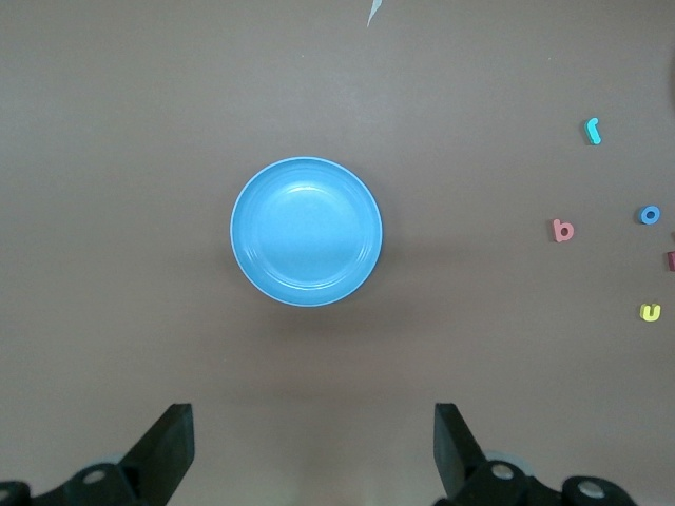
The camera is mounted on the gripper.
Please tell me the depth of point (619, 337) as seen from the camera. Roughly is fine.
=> Roughly 59 cm from the viewpoint.
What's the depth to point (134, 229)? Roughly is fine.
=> Its depth is about 55 cm.
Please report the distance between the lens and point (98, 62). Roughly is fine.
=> Depth: 51 cm.
